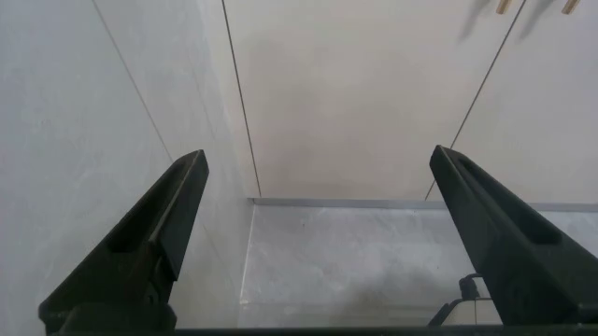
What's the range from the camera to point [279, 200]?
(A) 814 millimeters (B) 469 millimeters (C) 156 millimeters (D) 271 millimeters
(A) 814 millimeters
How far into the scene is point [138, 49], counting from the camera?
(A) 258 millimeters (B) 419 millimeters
(A) 258 millimeters
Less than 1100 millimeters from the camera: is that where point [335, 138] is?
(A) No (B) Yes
(B) Yes
